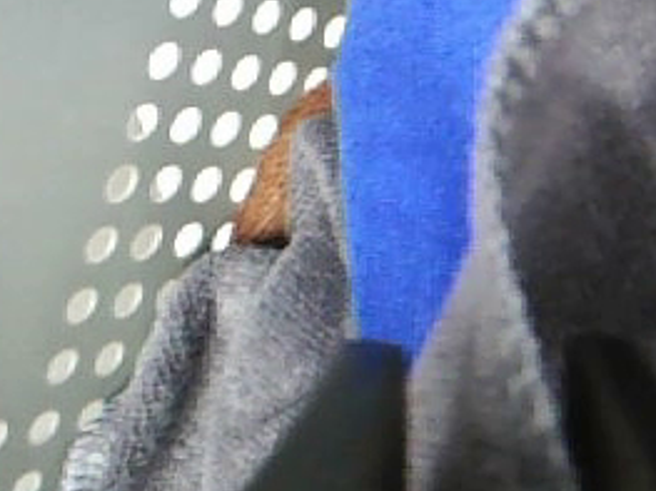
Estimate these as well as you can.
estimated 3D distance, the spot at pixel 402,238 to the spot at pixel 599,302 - 5.2 cm
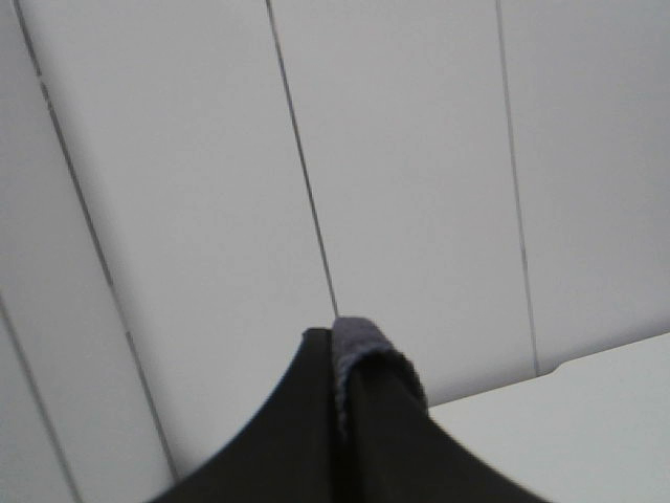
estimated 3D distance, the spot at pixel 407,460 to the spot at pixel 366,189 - 93.8 cm
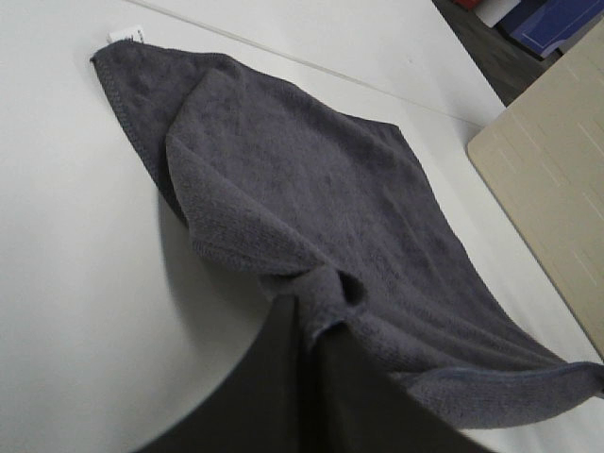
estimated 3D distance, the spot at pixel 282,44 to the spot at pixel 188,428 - 43.5 cm
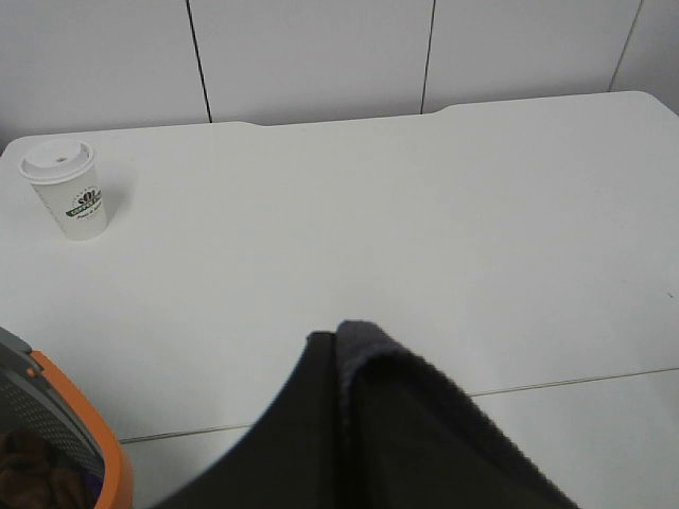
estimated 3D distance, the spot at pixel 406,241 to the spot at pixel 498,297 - 14.5 cm
